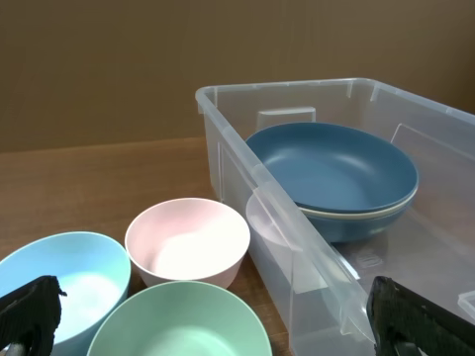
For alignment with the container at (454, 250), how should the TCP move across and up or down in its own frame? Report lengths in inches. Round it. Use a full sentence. The in-plane displacement from the gripper axis to the container at (454, 250) amounts to 10 inches to the right and 6 inches down.
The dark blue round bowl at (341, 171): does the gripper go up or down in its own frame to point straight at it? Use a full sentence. In the gripper frame, pointing straight at the dark blue round bowl at (341, 171) requires the gripper to move down.
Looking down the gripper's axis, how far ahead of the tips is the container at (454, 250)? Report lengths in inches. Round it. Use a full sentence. The forward offset of the container at (454, 250) from the gripper's fingertips along the gripper's axis is 8 inches.
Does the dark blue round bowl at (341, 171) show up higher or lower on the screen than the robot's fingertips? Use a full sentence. The dark blue round bowl at (341, 171) is higher in the image.
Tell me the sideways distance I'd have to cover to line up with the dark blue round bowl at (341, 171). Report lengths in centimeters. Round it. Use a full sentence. Relative to the jaws, the side-to-side position of the dark blue round bowl at (341, 171) is 17 centimeters to the right.
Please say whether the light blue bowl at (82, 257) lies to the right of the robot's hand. no
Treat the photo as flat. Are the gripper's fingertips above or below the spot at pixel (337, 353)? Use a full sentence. The gripper's fingertips appear above the spot at pixel (337, 353) in the photo.
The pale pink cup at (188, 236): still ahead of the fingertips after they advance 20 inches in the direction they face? no
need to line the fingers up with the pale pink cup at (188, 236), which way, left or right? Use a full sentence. The pale pink cup at (188, 236) is positioned to the gripper's left.
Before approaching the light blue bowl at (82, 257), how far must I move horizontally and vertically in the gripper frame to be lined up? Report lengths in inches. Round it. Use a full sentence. The in-plane displacement from the gripper axis to the light blue bowl at (82, 257) amounts to 5 inches to the left and 5 inches down.
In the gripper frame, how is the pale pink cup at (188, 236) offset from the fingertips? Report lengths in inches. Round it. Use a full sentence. Measured from the fingertips in the gripper's frame, the pale pink cup at (188, 236) lies 1 inch to the left, 6 inches down and 9 inches forward.
